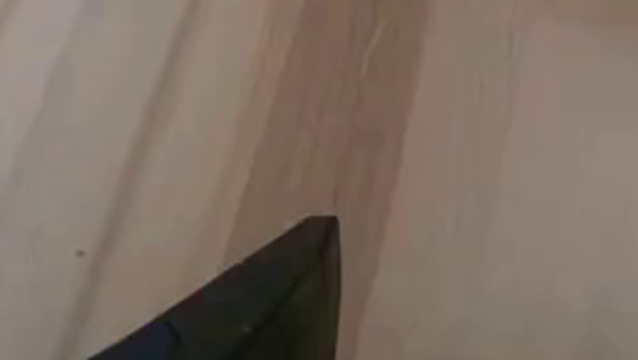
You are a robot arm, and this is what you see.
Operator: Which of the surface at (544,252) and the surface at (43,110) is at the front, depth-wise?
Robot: the surface at (544,252)
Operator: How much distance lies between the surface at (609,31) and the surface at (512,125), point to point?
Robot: 27mm
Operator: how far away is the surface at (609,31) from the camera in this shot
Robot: 147mm
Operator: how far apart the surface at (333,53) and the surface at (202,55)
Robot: 26mm
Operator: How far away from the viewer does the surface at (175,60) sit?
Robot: 162mm
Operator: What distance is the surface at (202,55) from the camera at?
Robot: 161mm
